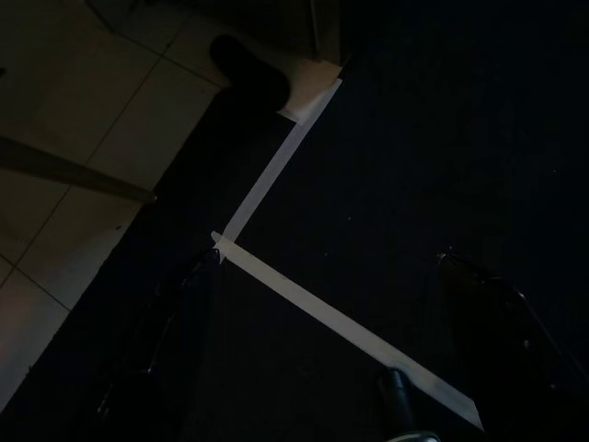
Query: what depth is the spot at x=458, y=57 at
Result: 0.667 m.
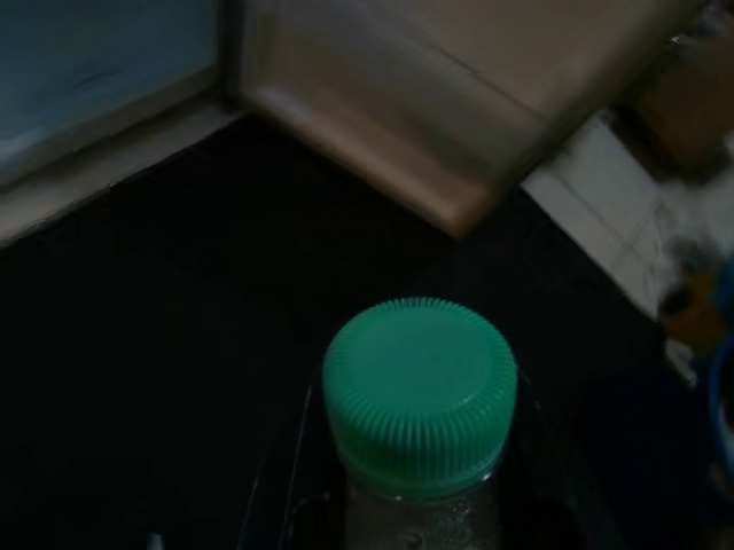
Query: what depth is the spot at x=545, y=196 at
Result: 1.004 m.
